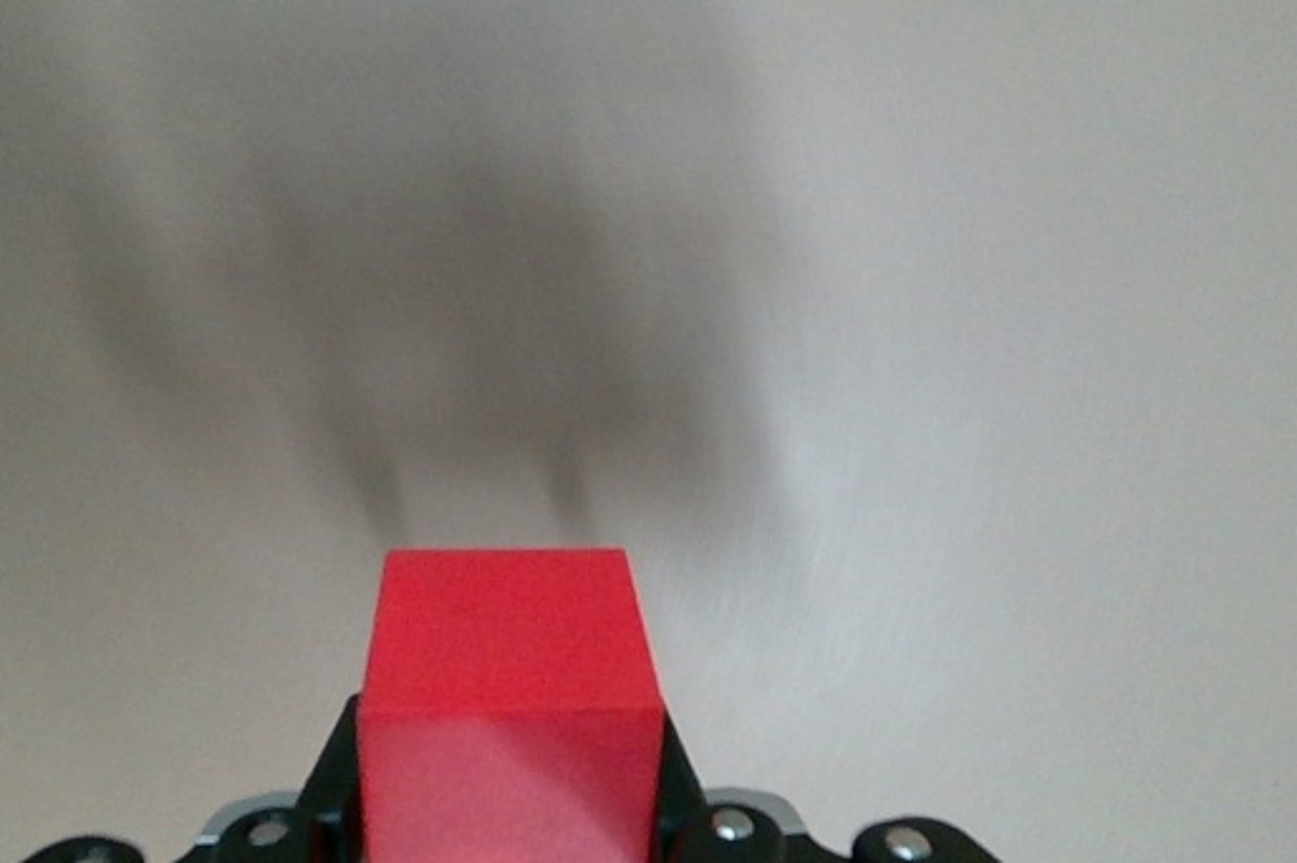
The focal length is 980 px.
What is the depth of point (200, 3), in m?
0.198
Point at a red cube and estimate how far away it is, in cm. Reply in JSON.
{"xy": [510, 733], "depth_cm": 12.0}
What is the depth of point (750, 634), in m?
0.205
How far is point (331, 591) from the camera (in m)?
0.210
